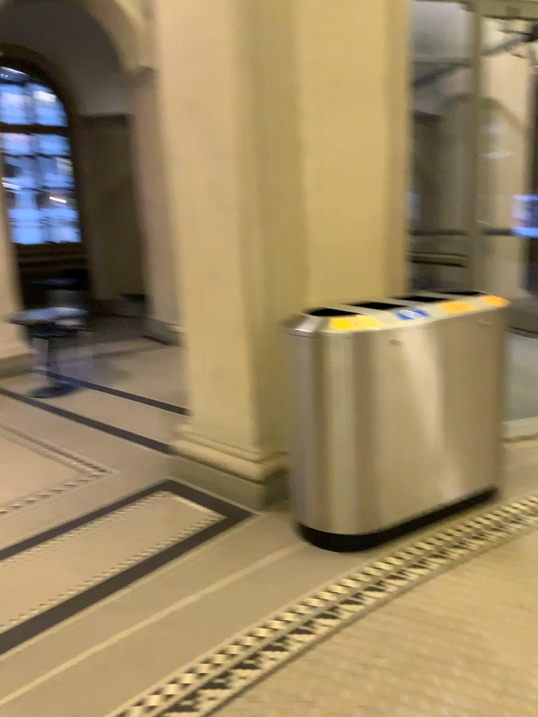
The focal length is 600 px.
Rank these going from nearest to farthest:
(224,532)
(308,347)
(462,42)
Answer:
(308,347) < (224,532) < (462,42)

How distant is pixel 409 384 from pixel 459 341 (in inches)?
13.9

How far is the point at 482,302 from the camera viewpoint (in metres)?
2.78

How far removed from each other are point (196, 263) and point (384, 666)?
192cm

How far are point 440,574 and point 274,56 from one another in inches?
91.9

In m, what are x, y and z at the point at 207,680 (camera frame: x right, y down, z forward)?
(-0.19, 1.03, 1.86)

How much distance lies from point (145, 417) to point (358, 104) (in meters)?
2.49

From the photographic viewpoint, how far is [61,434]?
4.10 m

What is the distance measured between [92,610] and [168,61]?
2.42 m

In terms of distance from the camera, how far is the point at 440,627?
6.70 feet

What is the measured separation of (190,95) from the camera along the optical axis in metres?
2.76

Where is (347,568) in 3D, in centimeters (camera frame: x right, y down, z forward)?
(32, 88, 241)

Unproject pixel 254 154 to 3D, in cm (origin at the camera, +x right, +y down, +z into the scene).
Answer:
(-6, -94, 283)

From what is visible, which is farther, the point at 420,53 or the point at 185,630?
the point at 420,53

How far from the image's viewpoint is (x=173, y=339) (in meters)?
3.24

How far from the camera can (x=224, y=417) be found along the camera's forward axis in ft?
10.1

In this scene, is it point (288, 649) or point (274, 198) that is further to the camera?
point (274, 198)

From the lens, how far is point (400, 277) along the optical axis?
3562 mm

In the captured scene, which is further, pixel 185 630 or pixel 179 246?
pixel 179 246

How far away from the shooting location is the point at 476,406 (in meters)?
2.91

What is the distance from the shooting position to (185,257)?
2.99 meters

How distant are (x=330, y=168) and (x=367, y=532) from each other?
5.69ft

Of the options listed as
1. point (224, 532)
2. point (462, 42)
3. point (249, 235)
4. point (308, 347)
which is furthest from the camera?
point (462, 42)
